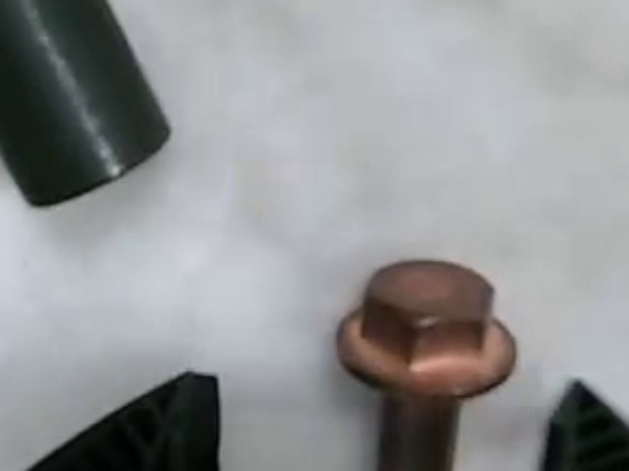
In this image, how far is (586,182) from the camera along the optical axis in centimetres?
11.9

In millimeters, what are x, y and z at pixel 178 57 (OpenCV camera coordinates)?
(-16, -21, 113)

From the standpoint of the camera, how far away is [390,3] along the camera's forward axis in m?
0.11

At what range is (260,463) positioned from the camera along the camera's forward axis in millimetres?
132

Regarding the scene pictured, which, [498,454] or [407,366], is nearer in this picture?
[407,366]

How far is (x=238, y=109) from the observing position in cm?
11.5

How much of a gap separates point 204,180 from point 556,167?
4.2 cm

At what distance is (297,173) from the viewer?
0.388ft

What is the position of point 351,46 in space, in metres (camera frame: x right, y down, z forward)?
(0.004, -0.022, 0.113)

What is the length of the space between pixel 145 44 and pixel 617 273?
0.210ft

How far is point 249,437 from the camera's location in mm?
131

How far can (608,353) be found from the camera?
127 mm

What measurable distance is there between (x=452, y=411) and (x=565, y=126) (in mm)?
37

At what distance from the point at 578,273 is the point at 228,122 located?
0.05 meters

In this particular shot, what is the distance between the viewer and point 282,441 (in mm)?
131
